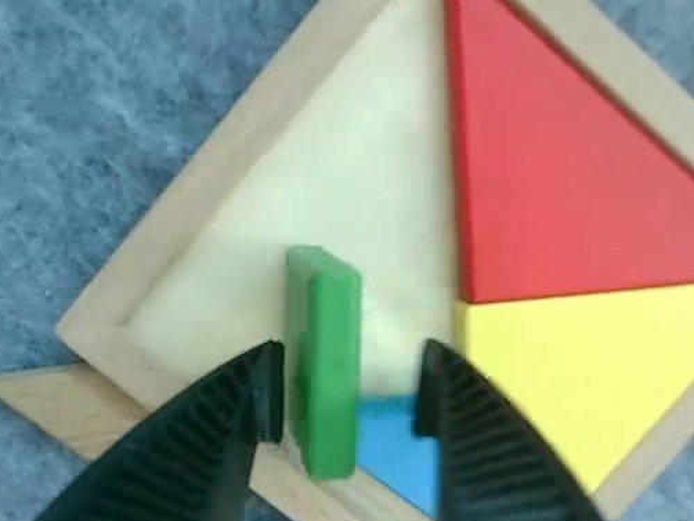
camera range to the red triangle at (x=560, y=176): 0.131 m
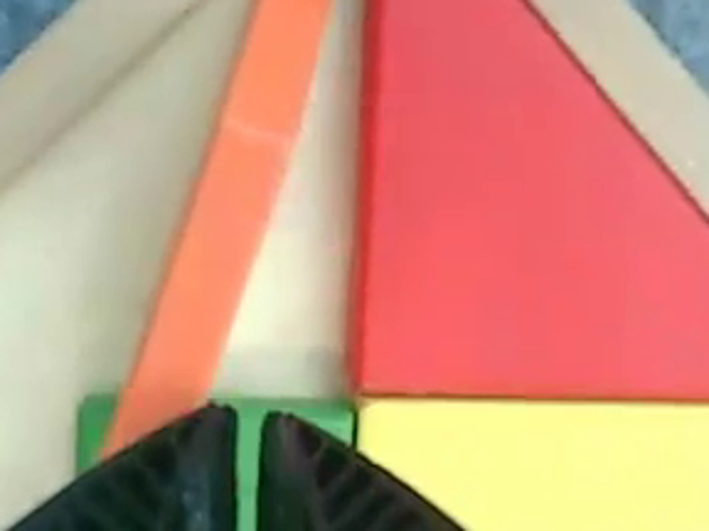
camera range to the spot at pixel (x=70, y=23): 0.136 m
